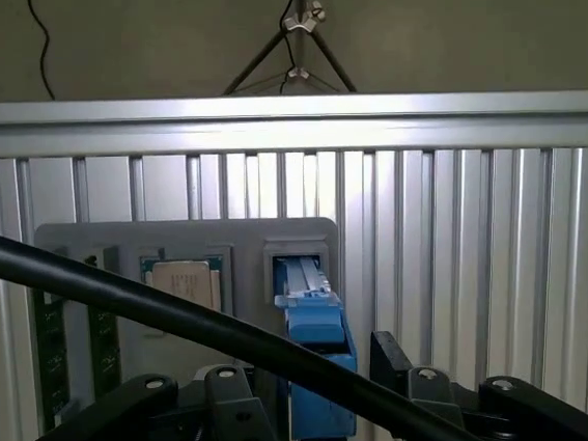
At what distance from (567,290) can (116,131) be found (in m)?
0.334

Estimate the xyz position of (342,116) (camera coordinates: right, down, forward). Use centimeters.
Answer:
(3.3, -7.0, 28.1)

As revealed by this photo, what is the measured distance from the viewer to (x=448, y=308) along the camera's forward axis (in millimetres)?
287

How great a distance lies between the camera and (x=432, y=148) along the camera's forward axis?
11.14 inches

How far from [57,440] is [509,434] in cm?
9.7

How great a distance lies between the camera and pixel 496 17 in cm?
116.1

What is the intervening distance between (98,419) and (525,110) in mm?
303

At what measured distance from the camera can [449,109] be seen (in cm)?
28.0

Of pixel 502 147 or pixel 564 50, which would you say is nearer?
pixel 502 147

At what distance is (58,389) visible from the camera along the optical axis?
0.266m

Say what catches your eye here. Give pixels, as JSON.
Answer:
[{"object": "black cable", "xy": [151, 302]}]

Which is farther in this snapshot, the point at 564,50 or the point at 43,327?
the point at 564,50

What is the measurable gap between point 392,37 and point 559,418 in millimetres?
1219

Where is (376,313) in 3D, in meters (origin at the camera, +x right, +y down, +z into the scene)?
(0.058, 0.066, 0.285)

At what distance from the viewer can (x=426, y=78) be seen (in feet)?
3.782

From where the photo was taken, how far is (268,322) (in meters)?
0.274

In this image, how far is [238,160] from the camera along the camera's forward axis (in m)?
0.280

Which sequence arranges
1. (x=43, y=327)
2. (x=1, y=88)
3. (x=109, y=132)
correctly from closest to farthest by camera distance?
1. (x=43, y=327)
2. (x=109, y=132)
3. (x=1, y=88)
